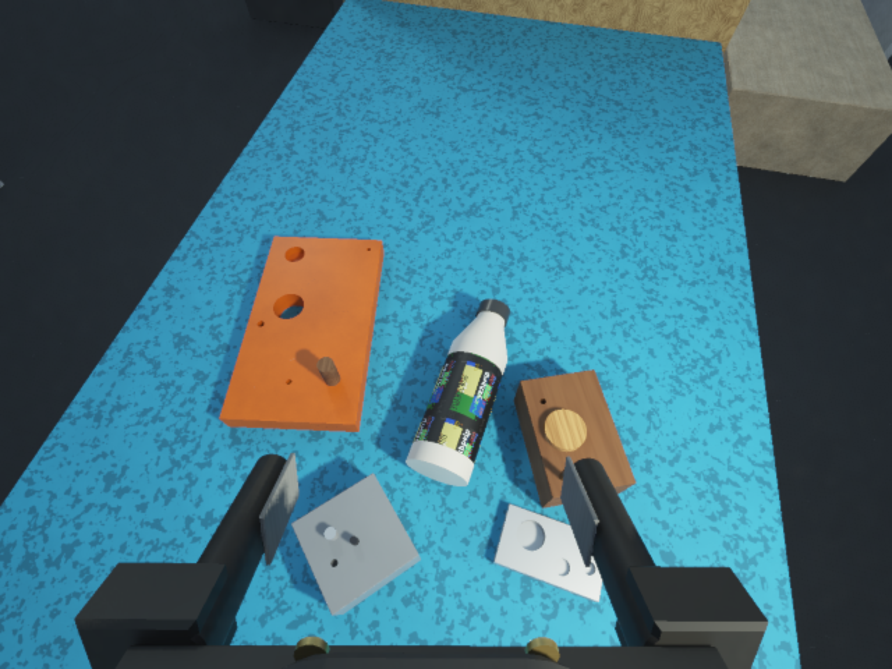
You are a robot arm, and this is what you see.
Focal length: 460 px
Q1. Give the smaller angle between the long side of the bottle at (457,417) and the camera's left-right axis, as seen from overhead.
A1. approx. 71 degrees

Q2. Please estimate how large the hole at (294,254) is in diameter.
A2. approx. 2 cm

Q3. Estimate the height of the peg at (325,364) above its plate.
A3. approx. 3 cm

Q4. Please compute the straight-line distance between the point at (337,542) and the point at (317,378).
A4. approx. 14 cm

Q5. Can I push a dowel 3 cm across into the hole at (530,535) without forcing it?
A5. no

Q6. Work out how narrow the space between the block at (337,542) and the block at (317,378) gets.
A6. approx. 5 cm

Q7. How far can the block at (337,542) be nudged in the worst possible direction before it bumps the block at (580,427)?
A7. approx. 10 cm

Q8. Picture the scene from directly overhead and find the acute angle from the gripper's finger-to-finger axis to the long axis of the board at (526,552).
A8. approx. 19 degrees

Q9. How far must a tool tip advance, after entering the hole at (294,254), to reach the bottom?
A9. approx. 1 cm

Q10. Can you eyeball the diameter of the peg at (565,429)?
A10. approx. 3 cm

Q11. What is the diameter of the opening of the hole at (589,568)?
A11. approx. 1 cm

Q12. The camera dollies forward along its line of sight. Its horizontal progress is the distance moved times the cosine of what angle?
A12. approx. 60 degrees

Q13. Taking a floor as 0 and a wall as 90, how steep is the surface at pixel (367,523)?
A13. approx. 0 degrees

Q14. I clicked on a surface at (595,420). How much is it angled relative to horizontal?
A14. approx. 0 degrees

